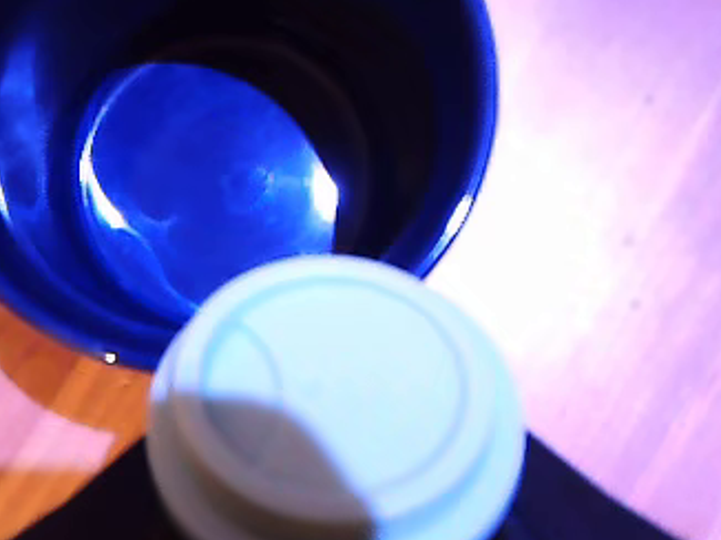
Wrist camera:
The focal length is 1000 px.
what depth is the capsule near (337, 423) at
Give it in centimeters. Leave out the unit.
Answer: 8.5
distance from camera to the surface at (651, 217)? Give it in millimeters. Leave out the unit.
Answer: 240
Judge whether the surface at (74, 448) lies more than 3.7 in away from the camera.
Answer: Yes.
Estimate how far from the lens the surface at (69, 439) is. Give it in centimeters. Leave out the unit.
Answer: 22.1
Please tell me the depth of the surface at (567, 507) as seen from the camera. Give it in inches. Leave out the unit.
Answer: 3.8
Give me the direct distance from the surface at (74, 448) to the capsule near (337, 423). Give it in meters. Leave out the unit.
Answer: 0.151
